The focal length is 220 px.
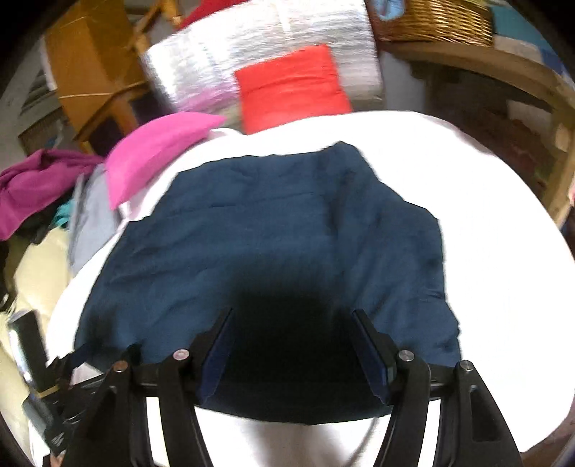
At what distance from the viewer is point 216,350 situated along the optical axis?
0.080 meters

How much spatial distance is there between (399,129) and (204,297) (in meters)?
0.452

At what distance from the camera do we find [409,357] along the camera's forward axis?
2.66 inches

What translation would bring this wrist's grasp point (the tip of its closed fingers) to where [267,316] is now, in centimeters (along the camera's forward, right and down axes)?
(1.3, -1.7, 0.6)

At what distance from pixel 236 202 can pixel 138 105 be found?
37.64 inches

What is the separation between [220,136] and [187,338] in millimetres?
573

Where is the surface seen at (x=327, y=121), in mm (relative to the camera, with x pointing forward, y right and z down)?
(494, 94, -336)

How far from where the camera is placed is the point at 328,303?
0.139 m

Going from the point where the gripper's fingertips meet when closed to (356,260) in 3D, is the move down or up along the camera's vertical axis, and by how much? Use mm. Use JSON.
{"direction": "up", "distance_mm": 30}

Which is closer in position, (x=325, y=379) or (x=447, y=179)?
(x=325, y=379)

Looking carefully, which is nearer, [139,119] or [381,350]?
[381,350]

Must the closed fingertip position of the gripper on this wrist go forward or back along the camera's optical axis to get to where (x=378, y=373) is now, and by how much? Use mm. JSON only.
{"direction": "back", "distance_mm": 60}

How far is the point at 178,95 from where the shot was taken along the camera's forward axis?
0.705 meters

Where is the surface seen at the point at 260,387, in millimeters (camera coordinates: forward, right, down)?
(115, -18, 83)

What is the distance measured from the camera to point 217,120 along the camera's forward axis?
478mm

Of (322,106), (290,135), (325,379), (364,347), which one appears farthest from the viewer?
(322,106)

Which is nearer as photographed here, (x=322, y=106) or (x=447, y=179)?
(x=447, y=179)

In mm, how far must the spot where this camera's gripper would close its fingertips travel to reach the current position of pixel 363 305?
46

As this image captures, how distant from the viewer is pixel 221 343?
0.086 m

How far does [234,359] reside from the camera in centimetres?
12.8

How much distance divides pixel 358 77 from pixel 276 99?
370 mm

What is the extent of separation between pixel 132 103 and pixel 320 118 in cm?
81.1

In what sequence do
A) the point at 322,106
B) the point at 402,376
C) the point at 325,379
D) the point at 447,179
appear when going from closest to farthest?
the point at 402,376, the point at 325,379, the point at 447,179, the point at 322,106

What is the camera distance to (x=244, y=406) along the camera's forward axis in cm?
11.5

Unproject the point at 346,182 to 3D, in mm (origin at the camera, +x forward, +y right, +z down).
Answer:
(209, 55, -69)

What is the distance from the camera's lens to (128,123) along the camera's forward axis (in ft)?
2.008

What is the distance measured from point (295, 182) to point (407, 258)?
137 millimetres
